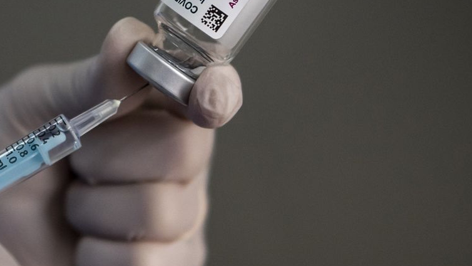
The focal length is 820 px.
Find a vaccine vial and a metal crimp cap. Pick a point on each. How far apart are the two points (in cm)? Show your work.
Vaccine vial: at (214, 3), depth ≈ 19.2 cm
Metal crimp cap: at (161, 72), depth ≈ 20.4 cm
Gap in the image plane ≈ 2.0 cm
Depth gap = 20.4 - 19.2 = 1.2 cm
Straight-line distance = √(gap in the image plane² + depth gap²) = √(2.0² + 1.2²) = 2.3 cm
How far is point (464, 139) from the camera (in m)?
0.327
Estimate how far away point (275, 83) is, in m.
0.345
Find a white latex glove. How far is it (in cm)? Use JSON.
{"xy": [91, 191], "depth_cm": 26.0}
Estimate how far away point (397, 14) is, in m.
0.301
